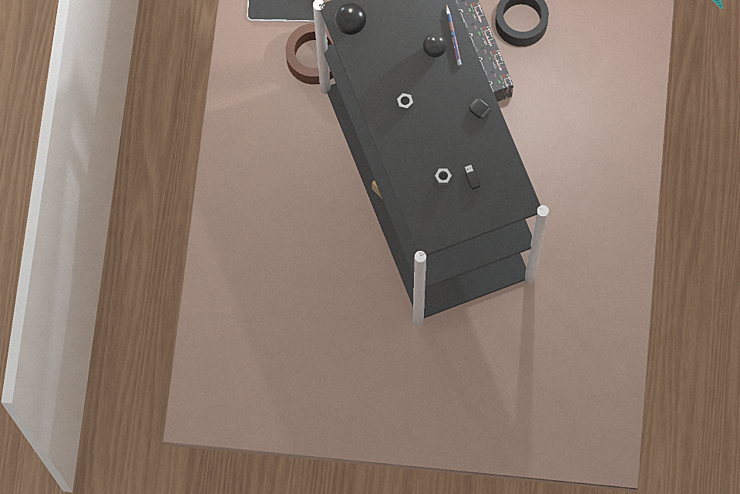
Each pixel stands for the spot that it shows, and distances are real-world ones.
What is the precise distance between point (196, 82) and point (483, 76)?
129.3 centimetres

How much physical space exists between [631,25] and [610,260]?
0.49 metres

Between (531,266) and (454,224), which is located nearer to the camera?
(454,224)

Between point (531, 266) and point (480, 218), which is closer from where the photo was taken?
point (480, 218)

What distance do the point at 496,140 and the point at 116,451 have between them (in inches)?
54.25

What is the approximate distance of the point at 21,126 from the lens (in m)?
5.73

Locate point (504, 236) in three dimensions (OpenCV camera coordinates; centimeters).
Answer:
(24.9, -1.9, 476.1)

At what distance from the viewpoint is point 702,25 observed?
18.959 feet

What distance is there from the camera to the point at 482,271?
497.7 cm

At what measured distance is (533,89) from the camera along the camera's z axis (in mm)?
5090

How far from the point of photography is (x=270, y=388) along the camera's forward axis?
16.180 ft

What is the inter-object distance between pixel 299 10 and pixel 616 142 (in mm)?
683

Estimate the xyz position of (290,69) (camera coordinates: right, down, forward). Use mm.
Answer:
(-158, -352, 5086)

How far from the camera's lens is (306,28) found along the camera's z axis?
16.661ft

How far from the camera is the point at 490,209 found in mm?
4541

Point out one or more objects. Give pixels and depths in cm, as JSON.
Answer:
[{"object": "plug", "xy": [479, 108], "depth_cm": 458.1}]

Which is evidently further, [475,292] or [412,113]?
[475,292]

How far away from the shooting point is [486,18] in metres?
5.06
